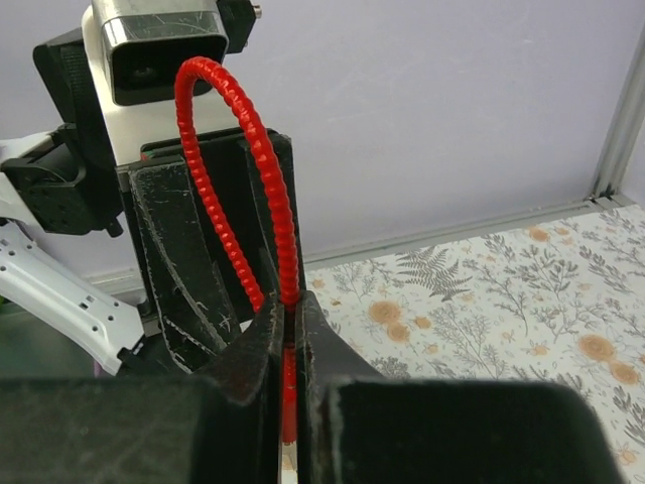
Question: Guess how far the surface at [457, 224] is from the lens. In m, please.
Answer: 0.839

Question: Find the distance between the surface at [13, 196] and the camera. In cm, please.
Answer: 29.5

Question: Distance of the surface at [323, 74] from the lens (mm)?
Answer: 627

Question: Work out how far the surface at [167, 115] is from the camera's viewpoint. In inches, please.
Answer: 7.0

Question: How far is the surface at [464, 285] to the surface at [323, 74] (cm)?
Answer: 37.2

